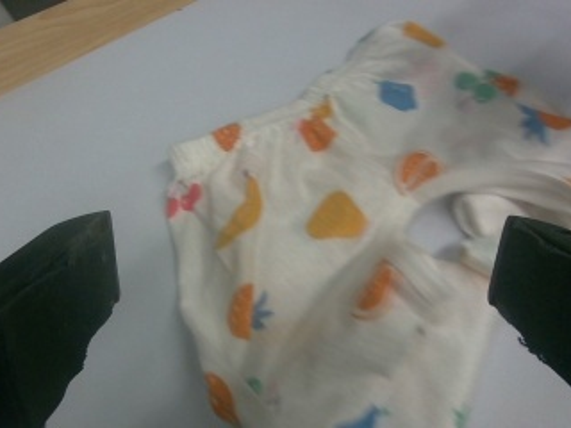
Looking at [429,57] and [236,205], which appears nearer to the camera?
[236,205]

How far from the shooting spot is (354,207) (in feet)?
0.69

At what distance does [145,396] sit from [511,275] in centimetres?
15.7

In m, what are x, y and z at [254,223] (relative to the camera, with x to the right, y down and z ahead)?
(-0.017, 0.005, 0.205)

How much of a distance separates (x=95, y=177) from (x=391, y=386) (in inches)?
7.62

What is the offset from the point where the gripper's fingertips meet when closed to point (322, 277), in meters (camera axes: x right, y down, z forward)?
(0.014, 0.025, 0.084)

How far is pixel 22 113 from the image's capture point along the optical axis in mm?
241

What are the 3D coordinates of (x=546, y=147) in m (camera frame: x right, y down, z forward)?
(0.138, -0.035, 0.210)

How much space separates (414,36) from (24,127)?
26.8 centimetres

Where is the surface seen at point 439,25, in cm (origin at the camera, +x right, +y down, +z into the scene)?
(12.0, -14.7, 30.6)

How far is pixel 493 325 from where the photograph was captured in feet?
0.64

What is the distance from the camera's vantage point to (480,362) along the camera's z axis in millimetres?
187

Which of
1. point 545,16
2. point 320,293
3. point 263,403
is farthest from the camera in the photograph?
point 545,16

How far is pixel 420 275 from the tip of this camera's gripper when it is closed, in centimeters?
8.3

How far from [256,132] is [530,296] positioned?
7.06 inches

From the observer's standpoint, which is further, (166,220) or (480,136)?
(480,136)

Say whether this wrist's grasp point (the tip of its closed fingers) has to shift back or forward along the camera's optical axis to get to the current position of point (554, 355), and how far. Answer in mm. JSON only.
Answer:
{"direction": "back", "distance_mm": 40}

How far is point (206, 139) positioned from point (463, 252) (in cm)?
15.4

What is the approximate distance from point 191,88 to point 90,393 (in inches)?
7.48

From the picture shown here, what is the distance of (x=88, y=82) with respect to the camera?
25.6cm

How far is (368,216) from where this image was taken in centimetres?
20.8

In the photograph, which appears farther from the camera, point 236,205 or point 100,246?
point 236,205

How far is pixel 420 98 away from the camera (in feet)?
0.81

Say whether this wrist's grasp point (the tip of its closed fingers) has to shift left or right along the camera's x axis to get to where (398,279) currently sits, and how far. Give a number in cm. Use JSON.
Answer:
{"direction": "right", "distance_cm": 4.5}

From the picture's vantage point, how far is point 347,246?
0.20 metres

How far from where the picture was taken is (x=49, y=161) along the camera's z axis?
22.5 centimetres

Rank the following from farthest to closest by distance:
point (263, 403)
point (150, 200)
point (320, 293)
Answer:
1. point (150, 200)
2. point (320, 293)
3. point (263, 403)
